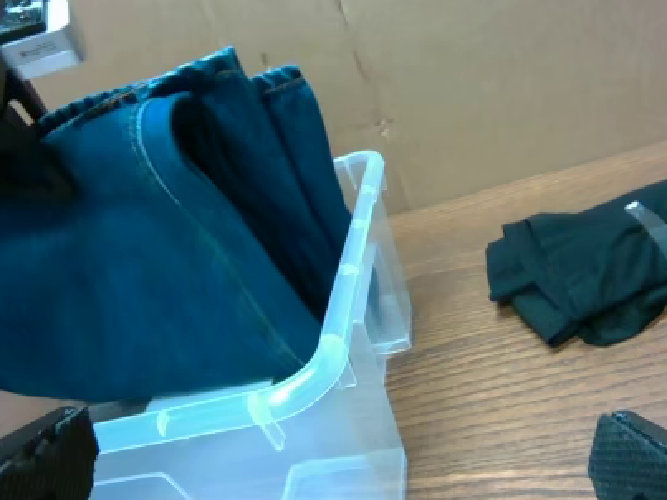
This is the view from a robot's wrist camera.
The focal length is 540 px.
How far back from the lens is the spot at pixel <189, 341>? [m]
About 0.337 m
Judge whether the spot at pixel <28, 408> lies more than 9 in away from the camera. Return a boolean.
True
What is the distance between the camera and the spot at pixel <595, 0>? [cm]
About 50.7 cm
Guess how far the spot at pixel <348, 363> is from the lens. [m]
About 0.207 m
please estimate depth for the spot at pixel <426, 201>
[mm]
About 639 mm
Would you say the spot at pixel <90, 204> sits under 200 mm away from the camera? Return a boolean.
False
